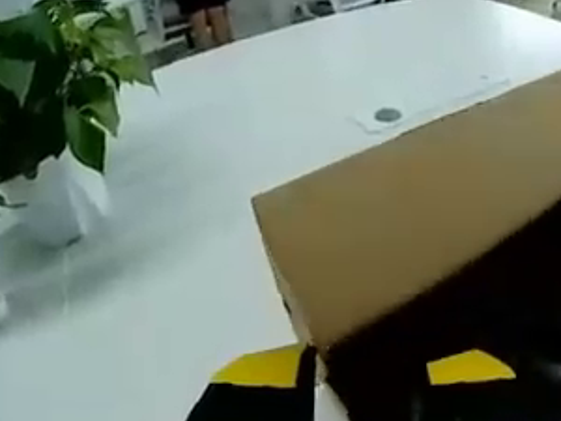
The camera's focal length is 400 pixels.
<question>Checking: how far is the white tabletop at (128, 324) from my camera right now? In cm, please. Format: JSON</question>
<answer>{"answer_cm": 37.4}</answer>
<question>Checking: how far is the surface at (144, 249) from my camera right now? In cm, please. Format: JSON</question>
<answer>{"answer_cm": 45.2}</answer>
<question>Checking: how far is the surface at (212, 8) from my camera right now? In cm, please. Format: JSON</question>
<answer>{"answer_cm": 256.3}</answer>
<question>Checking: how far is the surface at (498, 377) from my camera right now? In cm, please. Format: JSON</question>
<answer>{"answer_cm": 7.6}</answer>
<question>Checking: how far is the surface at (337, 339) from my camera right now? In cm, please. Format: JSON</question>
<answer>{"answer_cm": 8.3}</answer>
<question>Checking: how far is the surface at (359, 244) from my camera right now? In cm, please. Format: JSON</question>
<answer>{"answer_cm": 9.4}</answer>
